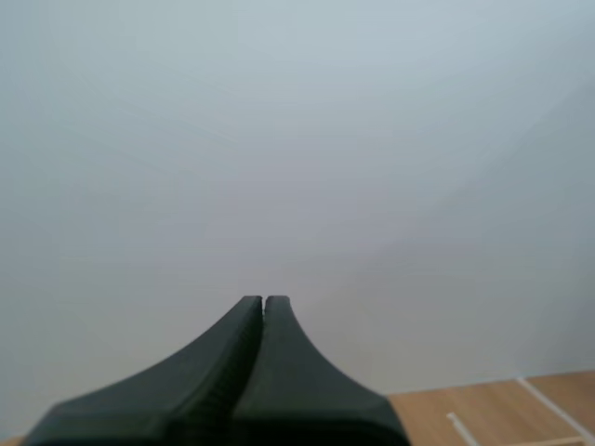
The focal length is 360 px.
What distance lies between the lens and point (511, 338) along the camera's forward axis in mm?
604

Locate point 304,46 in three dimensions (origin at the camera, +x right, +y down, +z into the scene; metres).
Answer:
(0.000, -0.223, 0.457)

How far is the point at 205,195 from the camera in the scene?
0.479 meters

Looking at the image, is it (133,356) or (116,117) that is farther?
(133,356)

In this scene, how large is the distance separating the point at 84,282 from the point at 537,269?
0.683m

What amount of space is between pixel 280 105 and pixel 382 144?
149 mm

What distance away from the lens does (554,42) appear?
50.9 cm

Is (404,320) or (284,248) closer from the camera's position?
(284,248)

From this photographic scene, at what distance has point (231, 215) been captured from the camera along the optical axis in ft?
1.608

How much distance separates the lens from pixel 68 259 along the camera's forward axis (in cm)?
47.2

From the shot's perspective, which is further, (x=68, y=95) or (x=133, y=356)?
(x=133, y=356)

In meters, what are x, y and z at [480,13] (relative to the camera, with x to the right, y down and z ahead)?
(0.239, -0.284, 0.486)

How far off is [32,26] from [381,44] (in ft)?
1.356

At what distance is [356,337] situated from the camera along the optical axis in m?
0.561

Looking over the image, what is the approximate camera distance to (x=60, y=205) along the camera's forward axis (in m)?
0.455

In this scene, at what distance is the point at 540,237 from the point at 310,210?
14.74 inches

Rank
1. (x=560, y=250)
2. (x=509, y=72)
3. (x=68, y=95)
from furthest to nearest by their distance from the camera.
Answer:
(x=560, y=250), (x=509, y=72), (x=68, y=95)

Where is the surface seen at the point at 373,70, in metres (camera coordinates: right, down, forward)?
(0.091, -0.201, 0.476)

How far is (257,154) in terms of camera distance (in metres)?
0.477

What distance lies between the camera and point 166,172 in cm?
46.5

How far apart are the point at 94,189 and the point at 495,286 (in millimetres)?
606

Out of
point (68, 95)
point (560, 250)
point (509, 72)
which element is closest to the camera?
point (68, 95)

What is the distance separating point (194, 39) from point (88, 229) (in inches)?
10.85
